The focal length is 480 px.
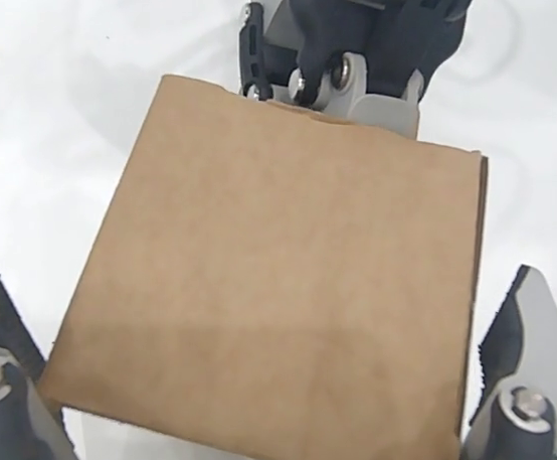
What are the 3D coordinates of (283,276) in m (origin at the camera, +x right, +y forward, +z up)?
(0.001, 0.099, -0.010)

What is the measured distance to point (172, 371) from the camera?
89 millimetres

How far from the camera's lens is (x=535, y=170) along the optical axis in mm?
218

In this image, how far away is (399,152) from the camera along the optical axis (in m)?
0.117

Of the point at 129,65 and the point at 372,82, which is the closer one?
the point at 372,82

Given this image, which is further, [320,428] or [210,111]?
[210,111]

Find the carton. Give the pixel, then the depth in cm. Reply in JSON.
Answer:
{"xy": [284, 269], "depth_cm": 10.0}

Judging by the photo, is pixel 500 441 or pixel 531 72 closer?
pixel 500 441

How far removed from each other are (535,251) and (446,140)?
0.061 meters

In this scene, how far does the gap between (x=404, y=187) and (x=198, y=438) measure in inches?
2.76

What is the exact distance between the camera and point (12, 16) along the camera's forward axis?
0.233 m

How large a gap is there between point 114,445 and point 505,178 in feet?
0.627

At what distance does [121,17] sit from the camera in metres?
0.237

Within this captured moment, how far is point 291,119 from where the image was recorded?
0.118m

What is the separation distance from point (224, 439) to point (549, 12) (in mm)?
285

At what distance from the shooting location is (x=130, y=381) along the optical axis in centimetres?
8.8

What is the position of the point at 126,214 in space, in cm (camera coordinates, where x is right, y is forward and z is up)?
(-3.3, 10.4, 0.3)

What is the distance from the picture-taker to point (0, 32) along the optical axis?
0.749 feet
